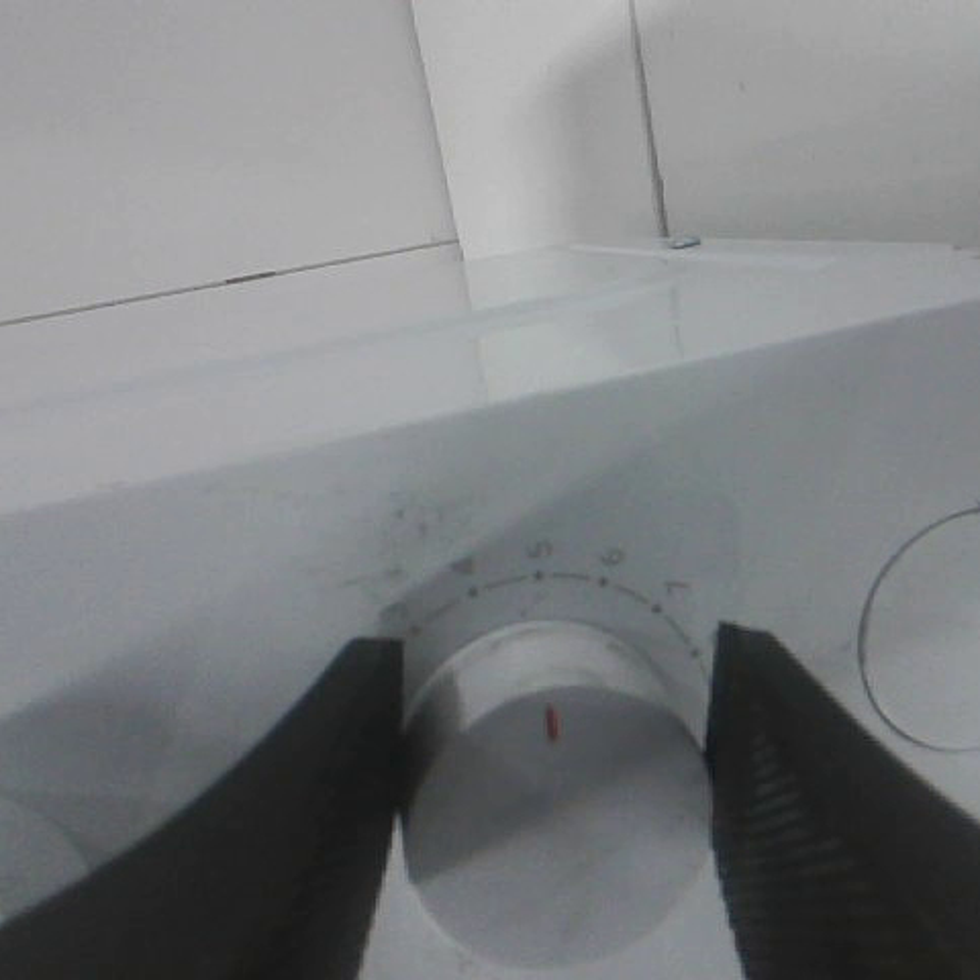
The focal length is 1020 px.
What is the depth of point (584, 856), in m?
0.115
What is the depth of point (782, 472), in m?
0.130
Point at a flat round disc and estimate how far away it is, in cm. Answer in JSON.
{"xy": [972, 627], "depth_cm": 14.0}
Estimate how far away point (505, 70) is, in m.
0.578
